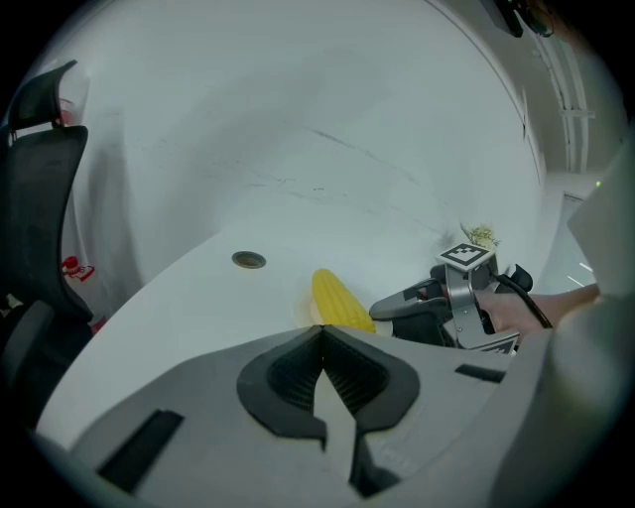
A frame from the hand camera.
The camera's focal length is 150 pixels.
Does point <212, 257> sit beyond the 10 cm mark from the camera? Yes.
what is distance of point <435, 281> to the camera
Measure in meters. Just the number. 0.172
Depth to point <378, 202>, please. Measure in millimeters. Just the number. 408
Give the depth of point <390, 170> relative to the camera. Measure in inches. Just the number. 14.8
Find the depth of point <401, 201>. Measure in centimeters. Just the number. 41.8
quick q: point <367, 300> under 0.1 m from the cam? No.
